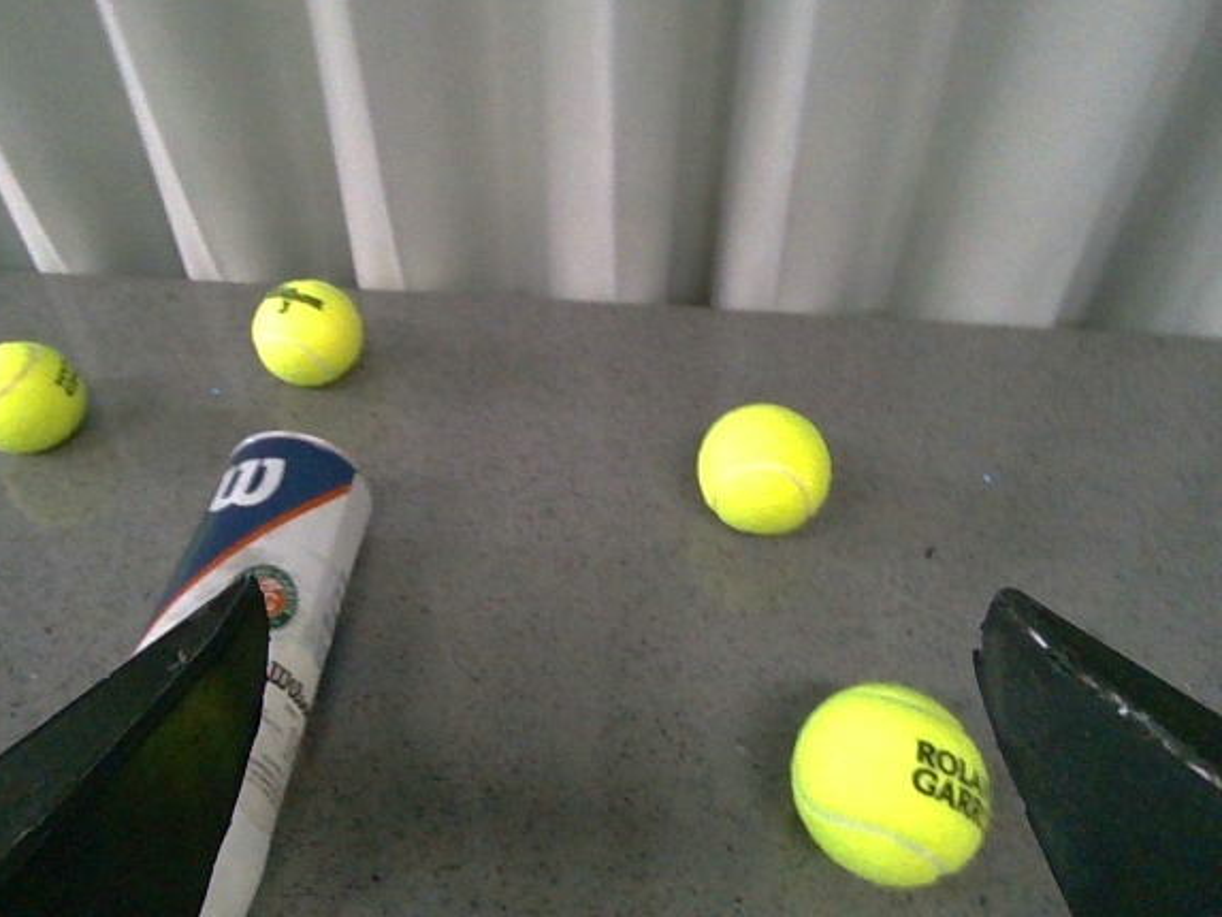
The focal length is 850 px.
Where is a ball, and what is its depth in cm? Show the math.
Location: (890, 783)
Edge pixels: (825, 853), (959, 718)
Span in pixels = √((959 - 825)² + (853 - 718)²) = 190 px
True span ≈ 6.8 cm
Distance from the camera = focal length · true span / span in pixels = 850 · 6.8 / 190 = 30.4 cm
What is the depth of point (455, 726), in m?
0.38
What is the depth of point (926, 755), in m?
0.29
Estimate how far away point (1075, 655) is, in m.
0.08
